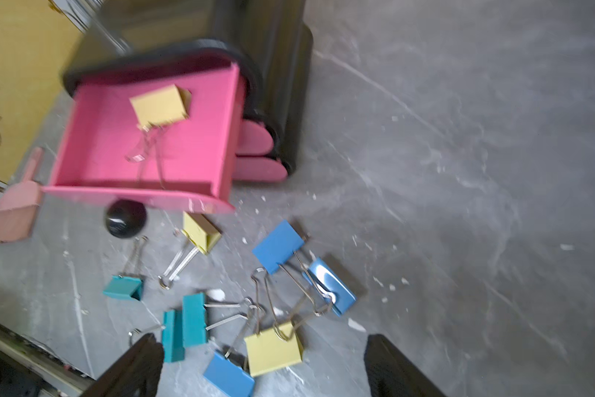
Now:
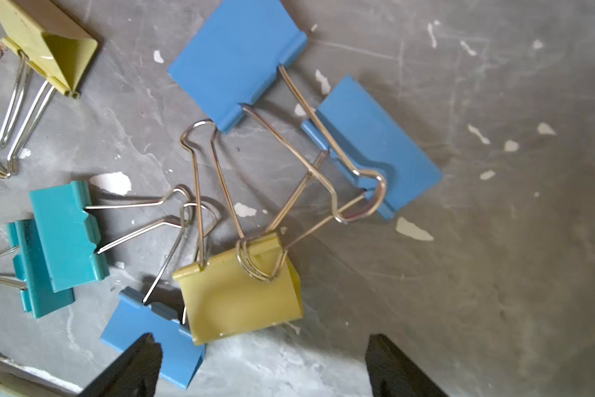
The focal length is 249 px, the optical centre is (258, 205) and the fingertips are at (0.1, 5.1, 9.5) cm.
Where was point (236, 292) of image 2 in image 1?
[272, 347]
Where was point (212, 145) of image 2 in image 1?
[264, 279]
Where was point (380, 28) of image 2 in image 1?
[334, 236]
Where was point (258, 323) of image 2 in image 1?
[281, 364]
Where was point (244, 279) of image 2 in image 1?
[276, 341]
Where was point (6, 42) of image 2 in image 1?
[181, 230]
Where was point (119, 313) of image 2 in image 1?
[213, 362]
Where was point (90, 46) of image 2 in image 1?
[217, 236]
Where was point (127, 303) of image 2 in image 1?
[218, 357]
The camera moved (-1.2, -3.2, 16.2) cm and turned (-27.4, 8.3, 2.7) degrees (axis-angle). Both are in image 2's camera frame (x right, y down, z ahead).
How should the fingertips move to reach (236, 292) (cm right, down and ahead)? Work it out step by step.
In image 1: (272, 347)
Lens distortion: small, but non-square pixels can throw off triangulation
Depth by eye ~ 10.8 cm
Right of the camera ~ -0.9 cm
Down from the camera ~ 3.5 cm
Offset = (right, down, depth) - fingertips = (-0.9, 3.5, 10.8) - (0.1, 5.1, 9.5) = (-1.0, -1.6, 1.3) cm
If I closed now, would that point be between the fingertips? no
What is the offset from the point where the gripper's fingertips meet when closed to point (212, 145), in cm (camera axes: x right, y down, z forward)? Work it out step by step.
In image 1: (264, 279)
Lens distortion: small, but non-square pixels can throw off triangulation
Depth by eye ~ 12.7 cm
Right of the camera ~ -2.4 cm
Down from the camera ~ -2.9 cm
Offset = (right, down, depth) - fingertips = (-2.4, -2.9, 12.7) - (0.1, 5.1, 9.5) = (-2.5, -8.0, 3.2) cm
If I closed now, would that point be between the fingertips? no
